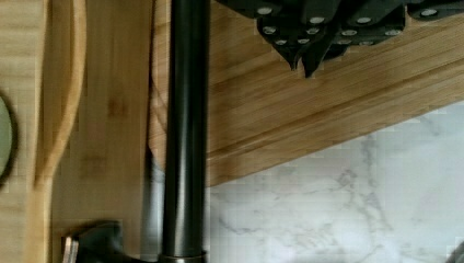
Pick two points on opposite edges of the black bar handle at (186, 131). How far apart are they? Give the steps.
Actual size ≈ 2.0 cm
Opposite edges: (167, 131), (206, 132)
Size in the image = √((206 − 167)² + (132 − 131)²) = 39 px
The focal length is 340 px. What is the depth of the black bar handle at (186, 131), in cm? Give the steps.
Distance from the camera = focal length × actual size / size in the image = 340 × 2.0 / 39 = 17.4 cm
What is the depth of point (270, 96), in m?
0.241
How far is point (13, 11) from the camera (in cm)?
26.9
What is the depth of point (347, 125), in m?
0.231
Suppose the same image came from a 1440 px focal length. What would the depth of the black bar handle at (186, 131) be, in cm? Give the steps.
Distance from the camera = focal length × actual size / size in the image = 1440 × 2.0 / 39 = 73.8 cm
